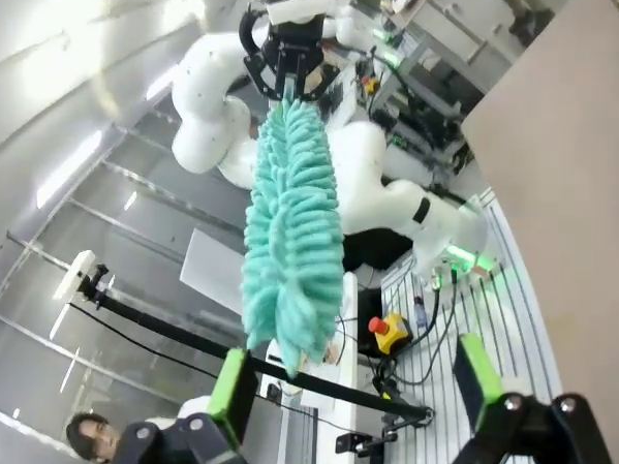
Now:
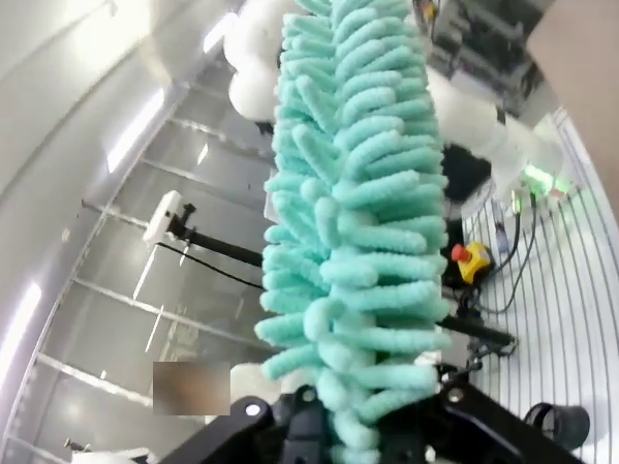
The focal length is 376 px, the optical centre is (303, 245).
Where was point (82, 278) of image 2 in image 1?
out of view
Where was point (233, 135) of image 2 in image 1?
[162, 186]
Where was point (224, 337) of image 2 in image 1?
[138, 388]
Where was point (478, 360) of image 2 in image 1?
[394, 432]
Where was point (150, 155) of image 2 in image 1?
[78, 196]
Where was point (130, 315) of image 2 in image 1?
[45, 356]
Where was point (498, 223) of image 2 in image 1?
[417, 297]
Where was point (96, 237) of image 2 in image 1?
[17, 271]
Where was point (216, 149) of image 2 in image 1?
[144, 197]
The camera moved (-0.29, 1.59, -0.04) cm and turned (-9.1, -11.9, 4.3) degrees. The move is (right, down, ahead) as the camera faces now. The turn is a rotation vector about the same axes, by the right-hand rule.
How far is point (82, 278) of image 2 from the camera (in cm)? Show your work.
Same point in image 1: out of view, so can't triangulate
Estimated depth ~ 226.8 cm
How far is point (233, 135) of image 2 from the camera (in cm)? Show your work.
Same point in image 1: (162, 186)
Lens distortion: too large to triangulate
Estimated depth ~ 337.4 cm
